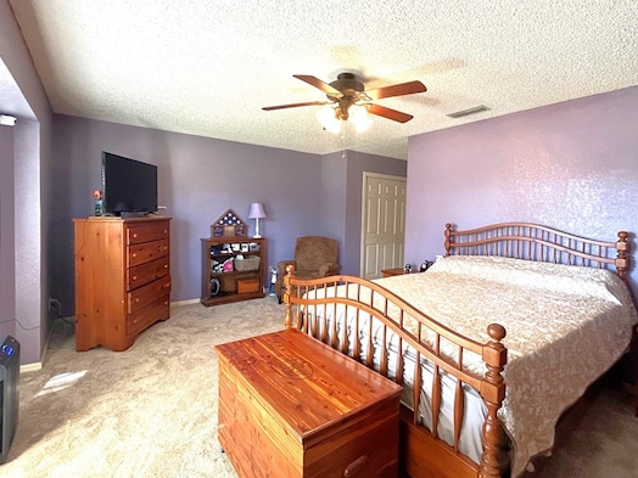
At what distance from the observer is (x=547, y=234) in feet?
9.56

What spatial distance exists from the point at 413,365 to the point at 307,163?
442 centimetres

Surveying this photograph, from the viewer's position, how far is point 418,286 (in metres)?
2.67

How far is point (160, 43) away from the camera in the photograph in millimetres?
1934

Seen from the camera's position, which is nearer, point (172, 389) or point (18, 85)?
point (18, 85)

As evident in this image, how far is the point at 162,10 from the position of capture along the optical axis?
161 cm

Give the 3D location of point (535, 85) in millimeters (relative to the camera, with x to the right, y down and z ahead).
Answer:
(1794, -1271, 2395)

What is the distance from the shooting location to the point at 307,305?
7.36 feet

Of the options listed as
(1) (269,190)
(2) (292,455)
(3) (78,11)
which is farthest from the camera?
(1) (269,190)

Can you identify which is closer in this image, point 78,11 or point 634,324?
point 78,11

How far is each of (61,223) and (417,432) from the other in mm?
4196

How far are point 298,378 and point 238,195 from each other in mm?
3744

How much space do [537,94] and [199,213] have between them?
4257mm

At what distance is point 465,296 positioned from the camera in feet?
7.72

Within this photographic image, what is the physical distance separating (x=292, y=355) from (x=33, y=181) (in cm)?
263

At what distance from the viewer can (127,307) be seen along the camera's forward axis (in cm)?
313

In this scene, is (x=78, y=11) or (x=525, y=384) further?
(x=78, y=11)

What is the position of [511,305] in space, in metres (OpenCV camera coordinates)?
(1.33, 0.46, 2.08)

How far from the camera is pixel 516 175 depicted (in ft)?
10.2

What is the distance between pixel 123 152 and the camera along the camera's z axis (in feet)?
13.0

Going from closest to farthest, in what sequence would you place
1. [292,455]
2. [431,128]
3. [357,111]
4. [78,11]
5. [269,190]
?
[292,455]
[78,11]
[357,111]
[431,128]
[269,190]

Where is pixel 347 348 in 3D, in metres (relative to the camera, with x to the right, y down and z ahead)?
(0.19, 0.67, 1.95)

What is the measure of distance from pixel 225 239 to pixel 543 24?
13.4 ft
